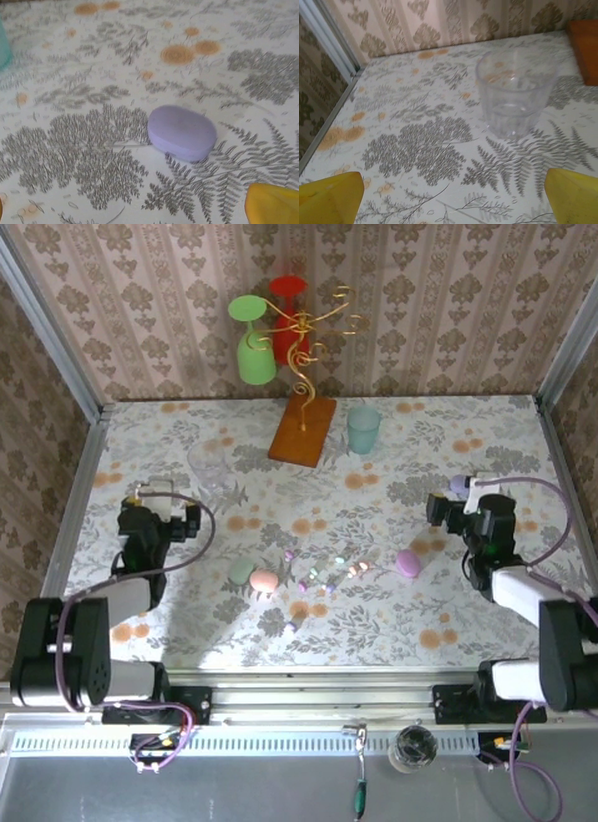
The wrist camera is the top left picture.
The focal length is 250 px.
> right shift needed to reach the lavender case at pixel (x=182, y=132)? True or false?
True
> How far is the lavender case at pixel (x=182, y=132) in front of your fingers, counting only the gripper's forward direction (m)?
0.11 m
